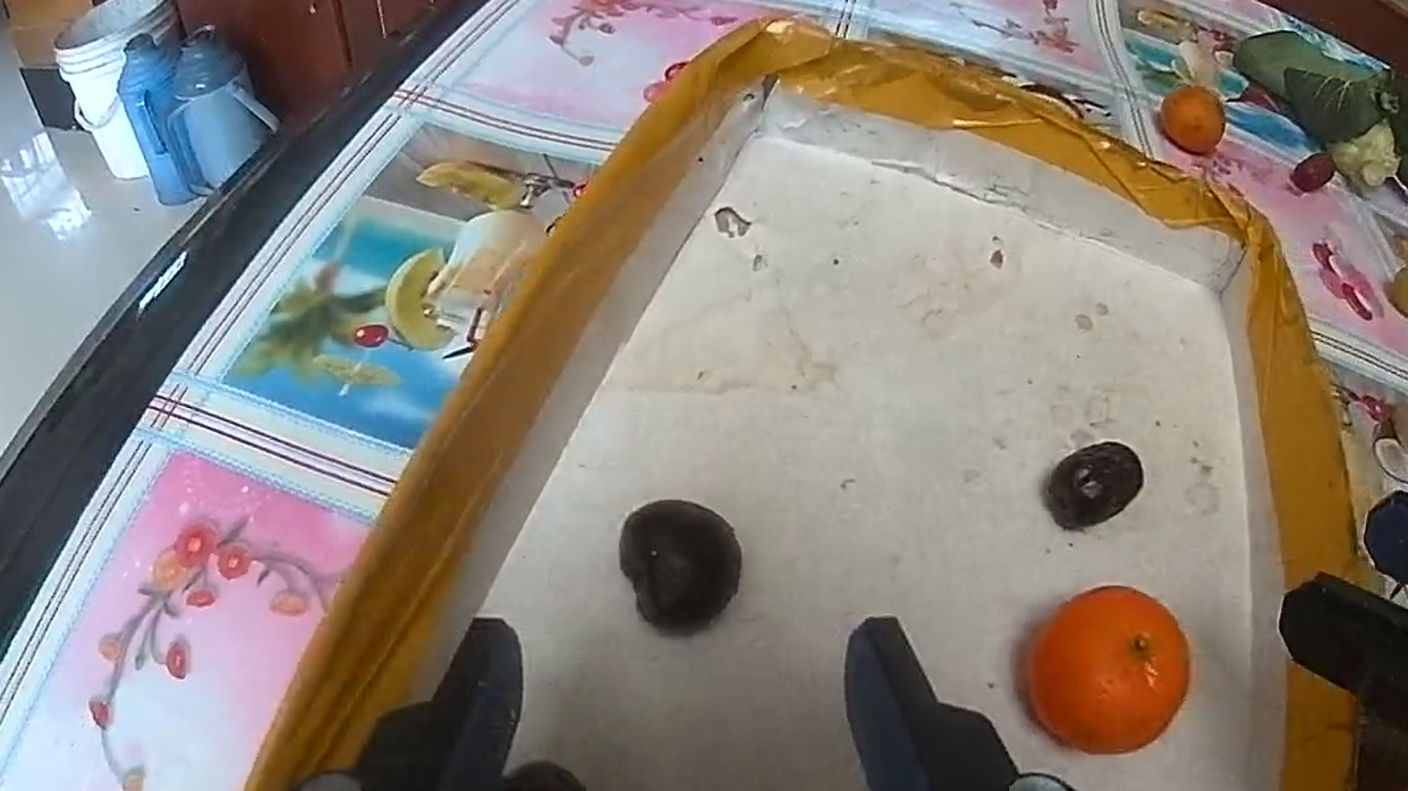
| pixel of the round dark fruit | column 680, row 565 |
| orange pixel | column 1110, row 671 |
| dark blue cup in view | 0. |
